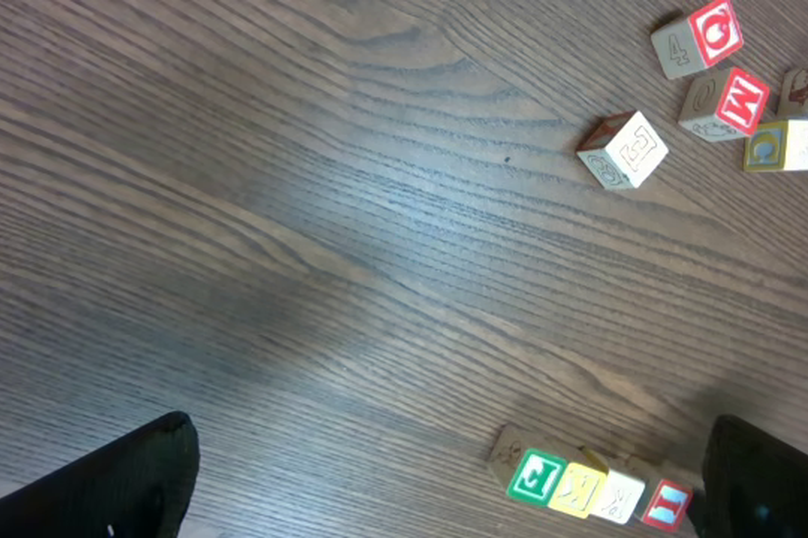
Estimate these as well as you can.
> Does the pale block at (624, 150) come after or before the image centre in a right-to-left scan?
before
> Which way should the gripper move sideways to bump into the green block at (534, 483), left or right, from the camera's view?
right
